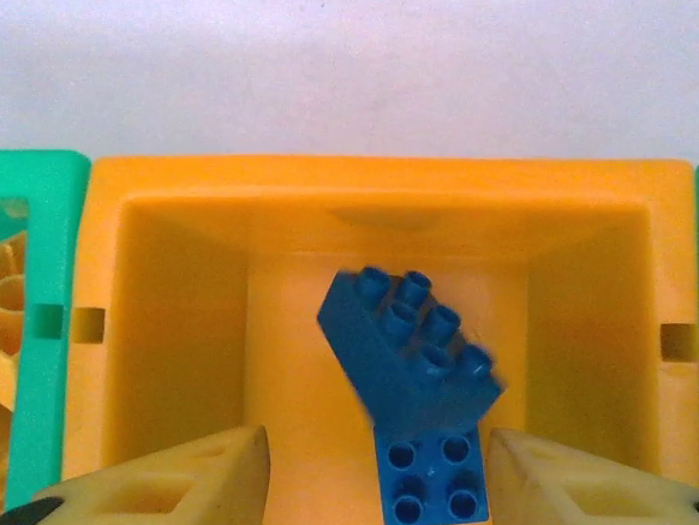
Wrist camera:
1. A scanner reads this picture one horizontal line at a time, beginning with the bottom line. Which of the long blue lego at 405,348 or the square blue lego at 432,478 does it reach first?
the square blue lego
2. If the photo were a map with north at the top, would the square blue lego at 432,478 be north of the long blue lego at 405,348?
no
